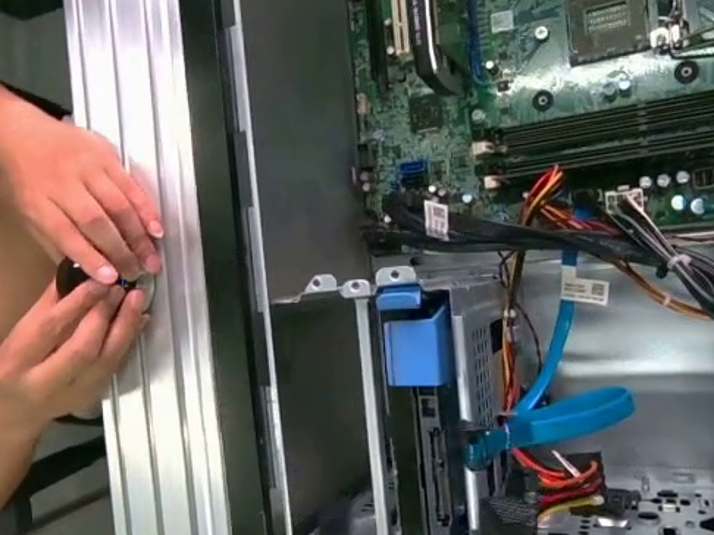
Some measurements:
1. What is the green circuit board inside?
The green circuit board is inside an open computer case.
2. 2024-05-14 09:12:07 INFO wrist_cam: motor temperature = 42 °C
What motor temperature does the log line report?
The log line reports a motor temperature of 42 °C.
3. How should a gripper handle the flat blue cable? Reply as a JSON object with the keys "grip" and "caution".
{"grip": "pinch gently", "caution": "do not yank or crease it"}
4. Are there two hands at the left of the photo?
Yes, two hands are held close together at the left.
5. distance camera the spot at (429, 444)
approx. 23.2 cm
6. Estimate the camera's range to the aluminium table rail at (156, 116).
approx. 50.2 cm
